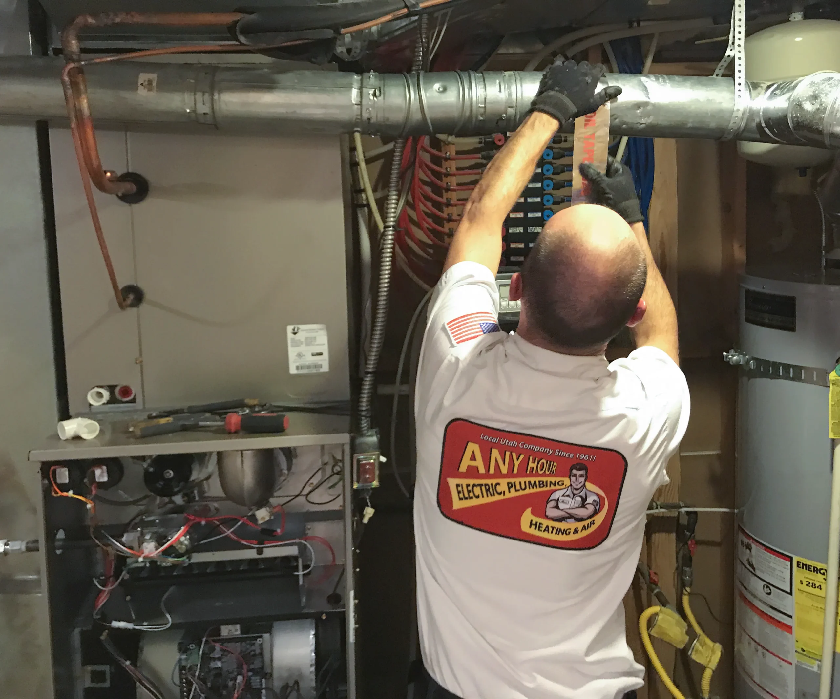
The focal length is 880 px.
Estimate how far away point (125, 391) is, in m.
1.487
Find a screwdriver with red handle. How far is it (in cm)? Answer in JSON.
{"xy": [212, 421], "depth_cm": 141.6}
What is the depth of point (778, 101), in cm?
141.0
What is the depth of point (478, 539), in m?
1.272
